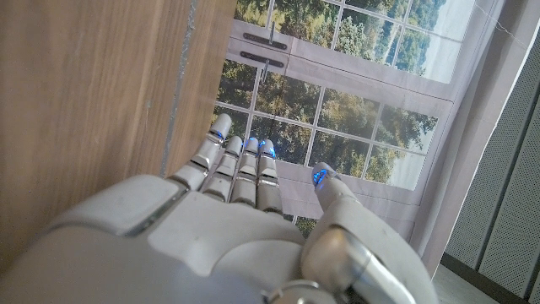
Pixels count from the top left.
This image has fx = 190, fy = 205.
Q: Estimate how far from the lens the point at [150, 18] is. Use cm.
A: Close to 18.8 cm.
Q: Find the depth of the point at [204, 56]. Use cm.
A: The depth is 36.2 cm.
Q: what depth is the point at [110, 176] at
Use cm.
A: It's about 18.2 cm away.
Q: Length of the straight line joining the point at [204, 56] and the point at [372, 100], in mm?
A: approx 494 mm
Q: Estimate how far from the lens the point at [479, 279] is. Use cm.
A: 106.0 cm from the camera.
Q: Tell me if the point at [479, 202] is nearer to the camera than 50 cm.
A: No.
